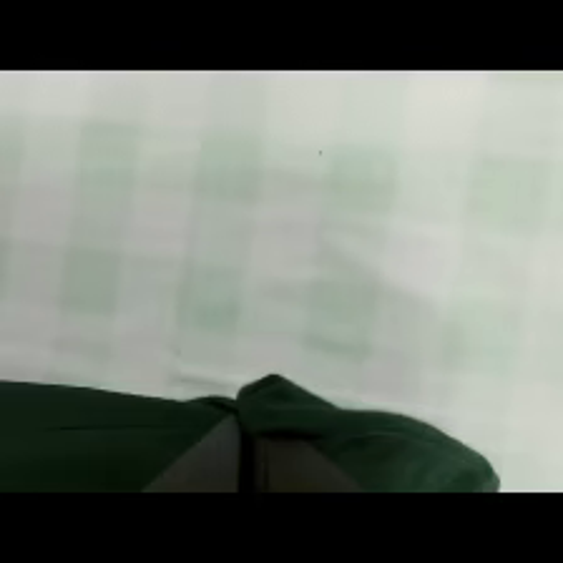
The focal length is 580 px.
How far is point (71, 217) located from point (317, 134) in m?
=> 0.164
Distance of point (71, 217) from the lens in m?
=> 0.371
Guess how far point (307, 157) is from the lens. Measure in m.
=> 0.339
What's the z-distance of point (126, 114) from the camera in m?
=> 0.362
